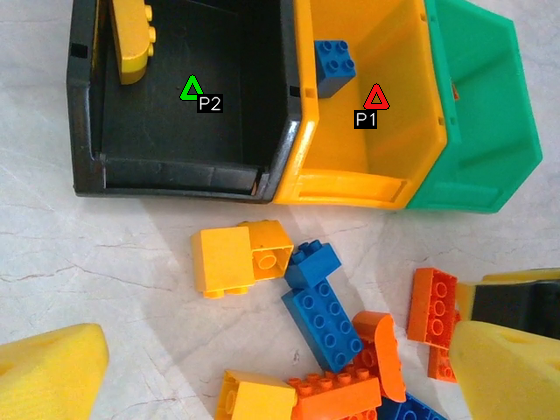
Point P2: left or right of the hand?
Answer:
From what I can see, left.
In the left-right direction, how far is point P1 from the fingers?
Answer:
About 9.1 centimetres right.
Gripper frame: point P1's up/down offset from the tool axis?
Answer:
3.0 centimetres up in the wrist view.
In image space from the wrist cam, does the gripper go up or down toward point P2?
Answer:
Direction: up.
